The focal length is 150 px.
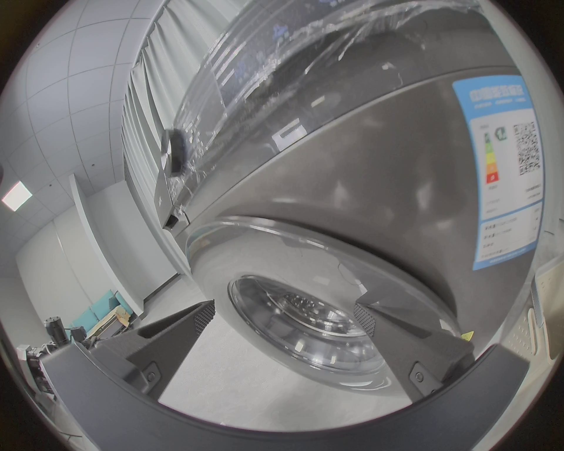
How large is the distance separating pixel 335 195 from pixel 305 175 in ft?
0.06

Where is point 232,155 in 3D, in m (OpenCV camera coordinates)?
(-0.033, -0.045, 0.092)

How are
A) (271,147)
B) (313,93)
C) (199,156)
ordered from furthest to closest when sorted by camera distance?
1. (199,156)
2. (271,147)
3. (313,93)

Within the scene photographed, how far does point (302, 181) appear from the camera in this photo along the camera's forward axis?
81 mm

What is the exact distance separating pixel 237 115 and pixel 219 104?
18 millimetres

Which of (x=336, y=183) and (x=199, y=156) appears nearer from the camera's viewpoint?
(x=336, y=183)

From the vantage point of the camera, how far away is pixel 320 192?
79 millimetres

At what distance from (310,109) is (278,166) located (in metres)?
0.04

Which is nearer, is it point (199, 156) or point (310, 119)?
point (310, 119)

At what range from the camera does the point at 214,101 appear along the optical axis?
0.256ft

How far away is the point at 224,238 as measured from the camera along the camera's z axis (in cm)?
13.3

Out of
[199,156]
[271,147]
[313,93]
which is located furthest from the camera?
[199,156]

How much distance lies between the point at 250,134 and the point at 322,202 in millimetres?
57

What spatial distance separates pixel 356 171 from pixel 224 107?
0.283 feet

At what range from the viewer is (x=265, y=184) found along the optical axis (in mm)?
92

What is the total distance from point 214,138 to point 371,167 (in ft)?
0.32

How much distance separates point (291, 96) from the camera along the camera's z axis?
0.06 m

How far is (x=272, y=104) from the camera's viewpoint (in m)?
0.07

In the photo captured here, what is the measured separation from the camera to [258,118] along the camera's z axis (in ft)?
0.24

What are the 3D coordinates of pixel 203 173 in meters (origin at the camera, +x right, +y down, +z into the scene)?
(-0.065, -0.042, 0.114)

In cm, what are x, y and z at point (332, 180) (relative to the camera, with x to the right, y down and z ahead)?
(2.5, -2.3, 7.3)

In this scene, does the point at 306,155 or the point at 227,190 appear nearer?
the point at 306,155

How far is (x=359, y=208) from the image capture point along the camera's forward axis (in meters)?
0.07
